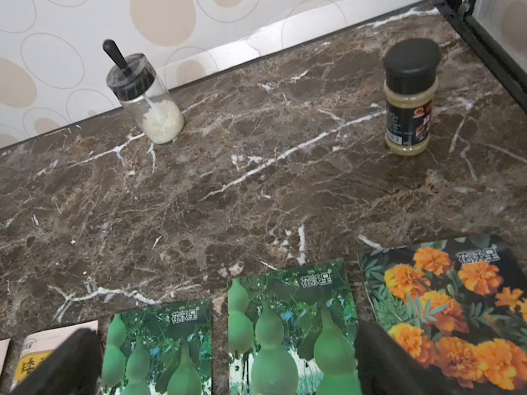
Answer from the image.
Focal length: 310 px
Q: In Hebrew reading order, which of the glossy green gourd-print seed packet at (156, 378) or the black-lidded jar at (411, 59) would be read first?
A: The black-lidded jar.
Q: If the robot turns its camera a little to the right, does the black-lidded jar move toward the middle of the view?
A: Yes.
